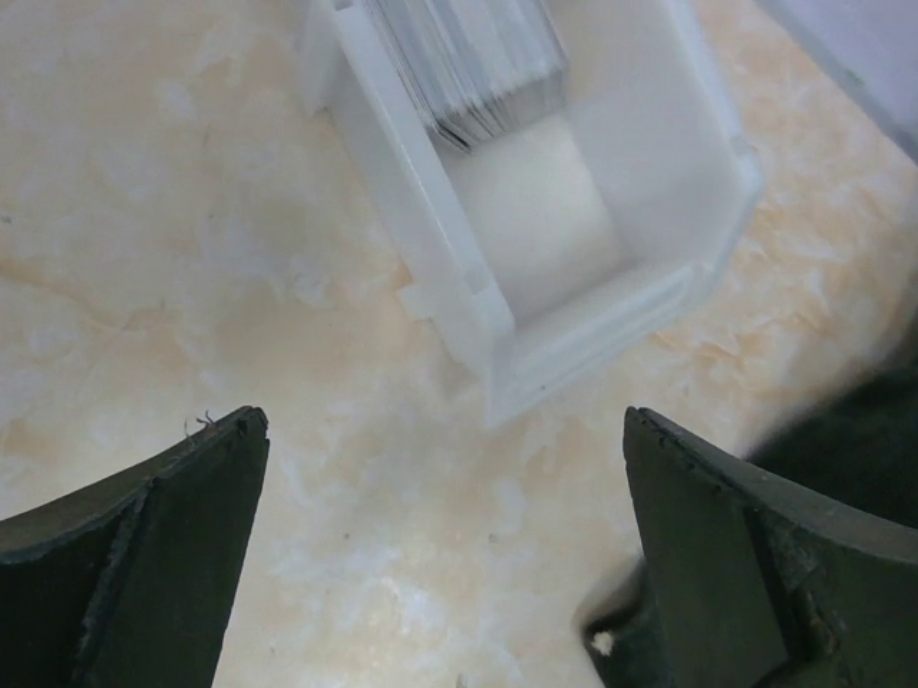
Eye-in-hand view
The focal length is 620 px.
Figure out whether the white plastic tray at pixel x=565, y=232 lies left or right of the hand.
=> Right.
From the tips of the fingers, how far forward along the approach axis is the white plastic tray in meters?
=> 0.141 m.
